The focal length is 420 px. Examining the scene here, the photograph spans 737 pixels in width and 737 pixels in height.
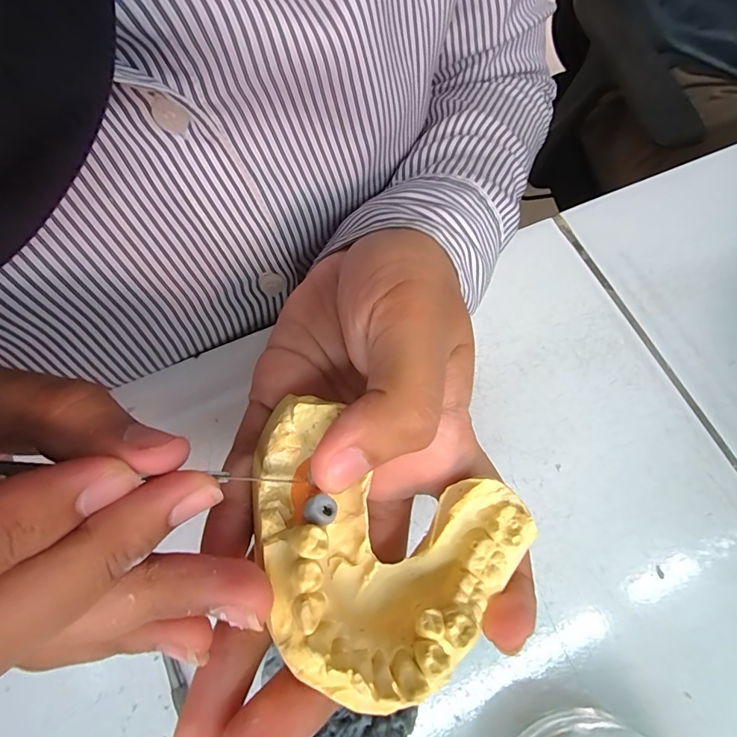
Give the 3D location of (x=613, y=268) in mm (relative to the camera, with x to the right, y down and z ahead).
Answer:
(125, -51, 215)

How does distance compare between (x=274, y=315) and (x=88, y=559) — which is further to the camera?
(x=274, y=315)

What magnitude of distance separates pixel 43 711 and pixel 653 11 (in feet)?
2.630

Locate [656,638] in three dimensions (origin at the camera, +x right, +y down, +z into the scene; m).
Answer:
(0.110, 0.103, 0.161)

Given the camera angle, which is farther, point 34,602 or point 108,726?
point 108,726

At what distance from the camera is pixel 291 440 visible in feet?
0.351

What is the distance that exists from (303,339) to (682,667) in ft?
0.603

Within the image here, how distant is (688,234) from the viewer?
222 mm

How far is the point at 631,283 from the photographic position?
0.213 meters

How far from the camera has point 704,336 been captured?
0.661 feet

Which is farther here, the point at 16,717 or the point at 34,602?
the point at 16,717

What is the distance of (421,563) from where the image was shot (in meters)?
0.105

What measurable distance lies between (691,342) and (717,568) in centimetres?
9.8

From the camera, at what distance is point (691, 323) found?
203 millimetres

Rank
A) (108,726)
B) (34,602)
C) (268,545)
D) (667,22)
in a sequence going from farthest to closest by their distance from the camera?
(667,22), (108,726), (268,545), (34,602)

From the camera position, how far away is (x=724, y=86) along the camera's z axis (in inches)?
19.34

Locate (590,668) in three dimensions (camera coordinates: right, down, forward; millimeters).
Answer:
(83, 112, 157)

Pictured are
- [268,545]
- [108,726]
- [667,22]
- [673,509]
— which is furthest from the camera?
[667,22]

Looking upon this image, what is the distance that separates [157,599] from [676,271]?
0.841 ft

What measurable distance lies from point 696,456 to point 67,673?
266mm

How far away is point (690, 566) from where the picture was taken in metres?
0.168

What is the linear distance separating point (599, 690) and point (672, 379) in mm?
132

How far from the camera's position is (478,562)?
0.100 metres
